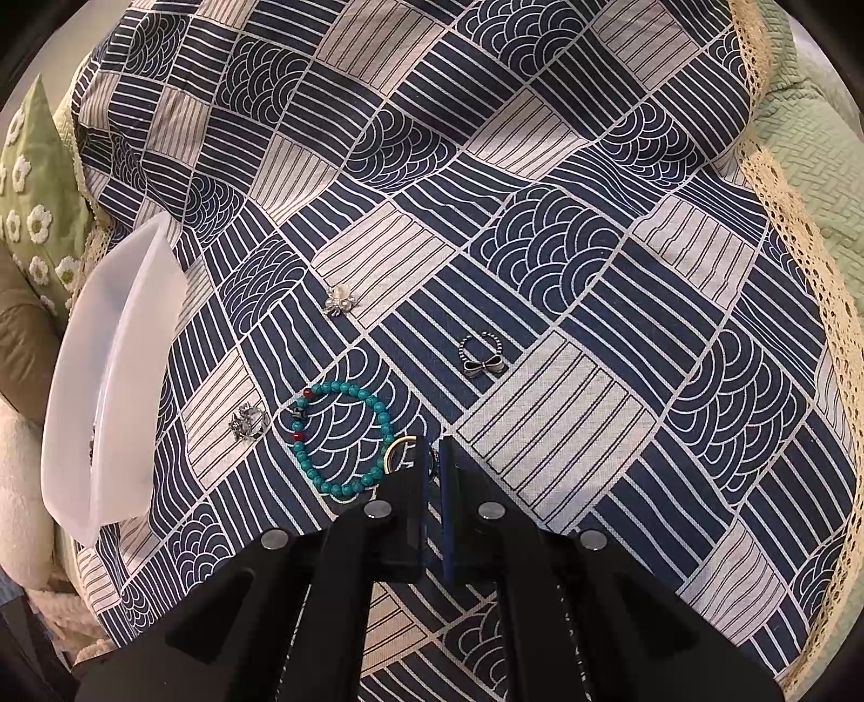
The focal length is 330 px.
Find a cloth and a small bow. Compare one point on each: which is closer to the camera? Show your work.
Cloth: pixel (526, 171), depth: about 20.2 cm
Small bow: pixel (472, 369), depth: about 16.5 cm
Depths: 16.5 < 20.2
Closer to the camera: small bow
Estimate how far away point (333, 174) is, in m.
0.246
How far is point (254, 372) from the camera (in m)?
0.195
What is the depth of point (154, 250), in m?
0.183
